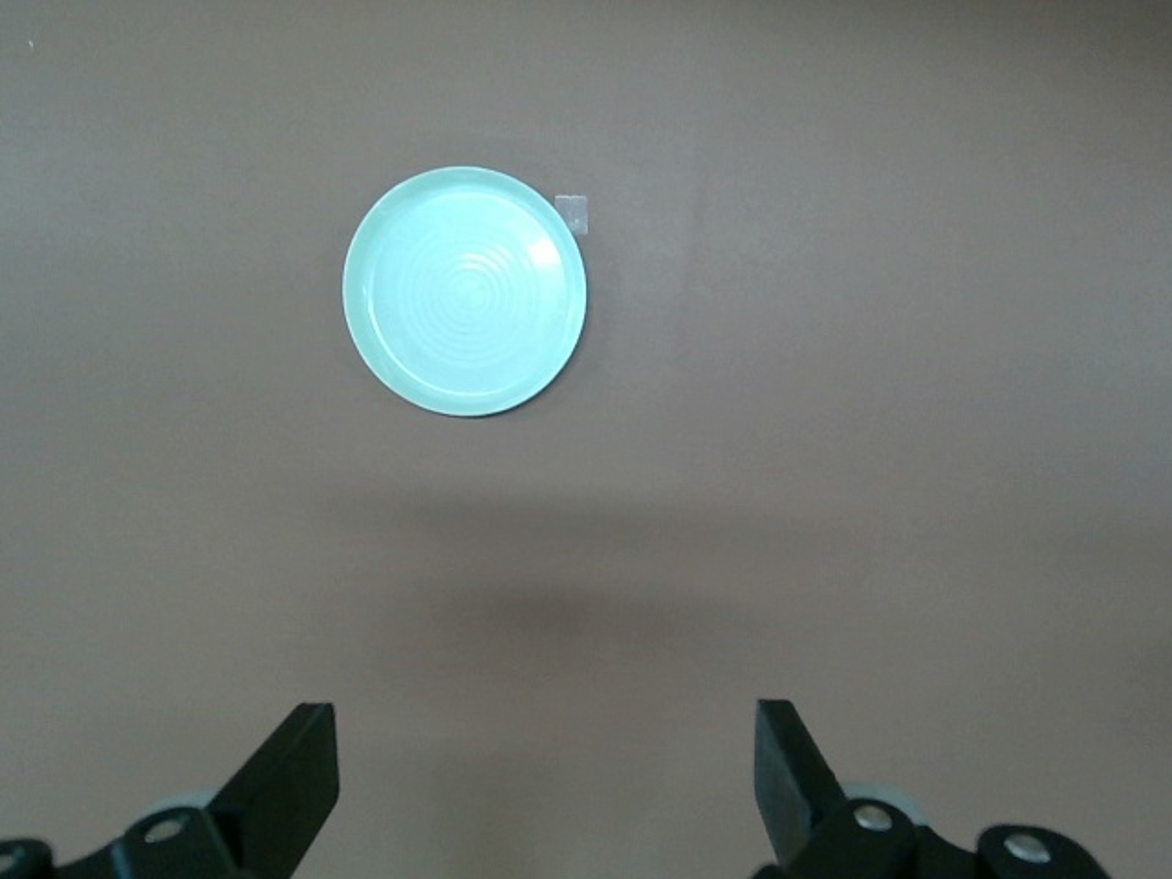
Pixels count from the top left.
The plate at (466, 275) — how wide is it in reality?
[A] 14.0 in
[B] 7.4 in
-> [B]
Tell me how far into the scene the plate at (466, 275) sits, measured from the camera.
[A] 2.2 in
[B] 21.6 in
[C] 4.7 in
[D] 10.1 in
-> [B]
